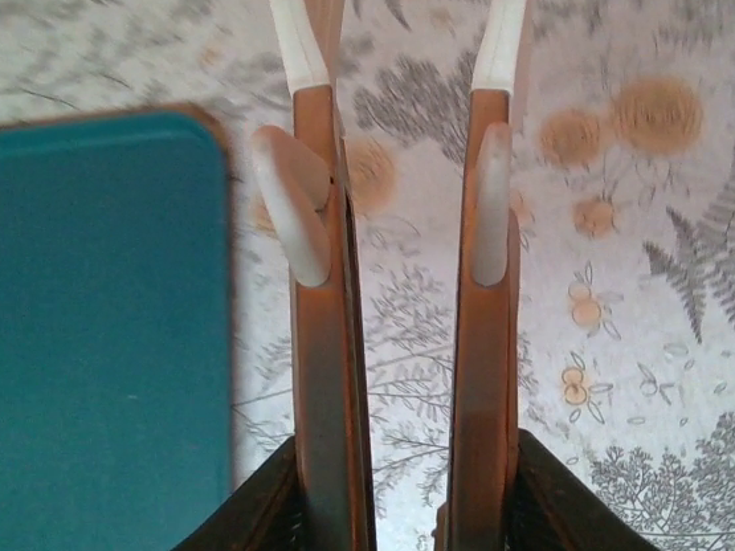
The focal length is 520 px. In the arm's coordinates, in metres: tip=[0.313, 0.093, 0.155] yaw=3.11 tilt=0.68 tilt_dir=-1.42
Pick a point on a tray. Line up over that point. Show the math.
Tray: pixel (93, 346)
Where the gripper would land: (408, 457)
Error right in the image ≈ -0.178 m
Error up in the image ≈ 0.033 m
Image right, in the arm's axes = (cos(yaw), sin(yaw)) = (cos(3.11), sin(3.11)) = (-1.000, 0.032)
Image up, in the arm's axes = (-sin(yaw), cos(yaw)) = (-0.032, -1.000)
Move = error right × image right + error up × image up = -0.178 × (-1.000, 0.032) + 0.033 × (-0.032, -1.000) = (0.177, -0.039) m
New position = tip + move = (0.313, 0.093) + (0.177, -0.039) = (0.490, 0.054) m
Distance to move = √(0.177² + (-0.039)²) = 0.181 m
Lined up before the move (within 0.02 m)? 0.181 ≥ 0.02, so no
